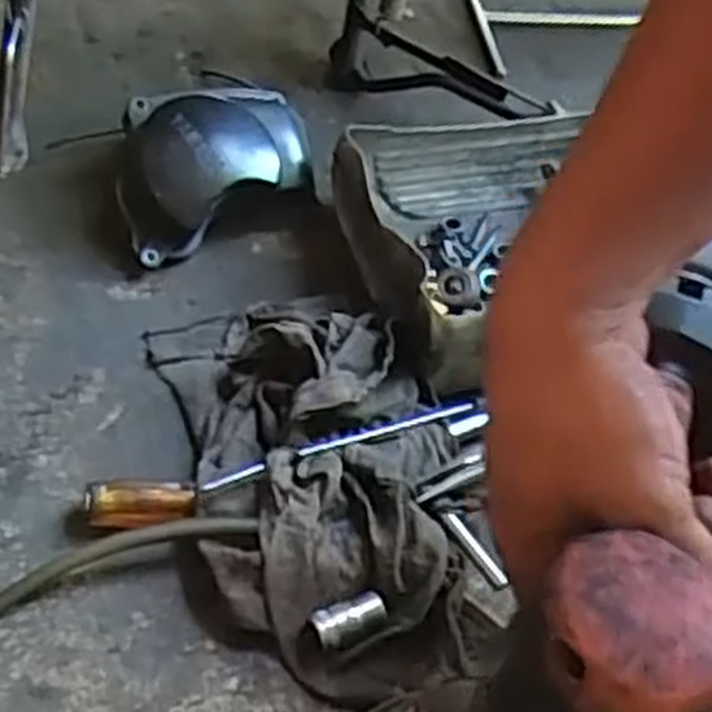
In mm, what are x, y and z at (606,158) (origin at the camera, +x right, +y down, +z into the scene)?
(82, -66, 336)

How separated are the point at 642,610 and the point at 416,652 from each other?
0.25 meters

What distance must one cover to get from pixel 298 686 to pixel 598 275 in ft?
0.96

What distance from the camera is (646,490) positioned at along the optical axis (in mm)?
340

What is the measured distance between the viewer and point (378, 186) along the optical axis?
77.5 cm

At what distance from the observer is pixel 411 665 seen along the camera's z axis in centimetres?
53.6

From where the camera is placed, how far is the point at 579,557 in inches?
12.37

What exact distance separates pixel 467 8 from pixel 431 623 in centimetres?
67.0

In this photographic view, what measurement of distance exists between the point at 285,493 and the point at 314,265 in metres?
0.23

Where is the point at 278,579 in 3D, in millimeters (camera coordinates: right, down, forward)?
(-42, 117, 540)

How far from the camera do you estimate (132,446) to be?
612 mm

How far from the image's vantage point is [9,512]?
56.9 centimetres

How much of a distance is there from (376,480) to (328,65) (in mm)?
477

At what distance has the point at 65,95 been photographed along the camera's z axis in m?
0.84

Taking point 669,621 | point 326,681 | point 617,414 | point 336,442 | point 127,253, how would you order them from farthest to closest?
1. point 127,253
2. point 336,442
3. point 326,681
4. point 617,414
5. point 669,621

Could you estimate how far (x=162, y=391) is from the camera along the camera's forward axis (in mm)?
638

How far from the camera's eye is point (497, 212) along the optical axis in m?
0.79

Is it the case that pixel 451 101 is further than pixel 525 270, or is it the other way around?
pixel 451 101

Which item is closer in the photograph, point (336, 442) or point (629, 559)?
point (629, 559)

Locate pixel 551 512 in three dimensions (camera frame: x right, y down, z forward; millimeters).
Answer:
(66, 52, 355)

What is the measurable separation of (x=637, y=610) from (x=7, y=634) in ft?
1.14

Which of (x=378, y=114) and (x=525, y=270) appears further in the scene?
(x=378, y=114)

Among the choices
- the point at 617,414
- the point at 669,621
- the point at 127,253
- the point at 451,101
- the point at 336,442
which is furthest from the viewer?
the point at 451,101
